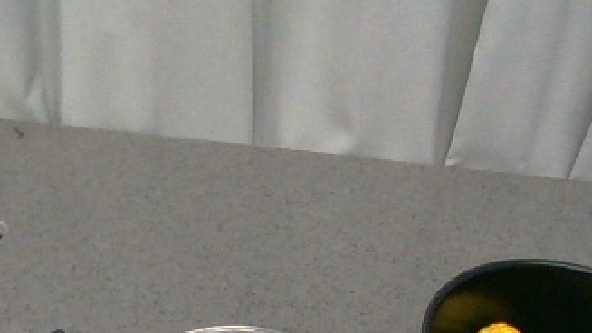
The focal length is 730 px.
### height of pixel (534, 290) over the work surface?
7.0 cm

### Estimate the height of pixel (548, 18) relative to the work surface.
16.2 cm

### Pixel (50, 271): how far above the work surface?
0.0 cm

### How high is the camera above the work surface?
34.4 cm

